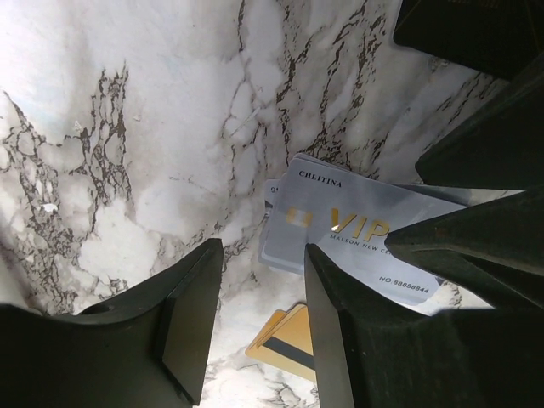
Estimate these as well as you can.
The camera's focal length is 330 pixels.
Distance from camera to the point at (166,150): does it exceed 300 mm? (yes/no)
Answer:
No.
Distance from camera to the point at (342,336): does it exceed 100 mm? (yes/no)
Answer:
No.
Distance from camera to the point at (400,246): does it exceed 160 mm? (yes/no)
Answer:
No.
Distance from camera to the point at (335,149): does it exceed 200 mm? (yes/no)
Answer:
No.
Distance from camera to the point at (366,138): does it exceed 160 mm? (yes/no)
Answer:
No.
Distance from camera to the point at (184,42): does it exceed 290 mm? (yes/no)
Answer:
No.
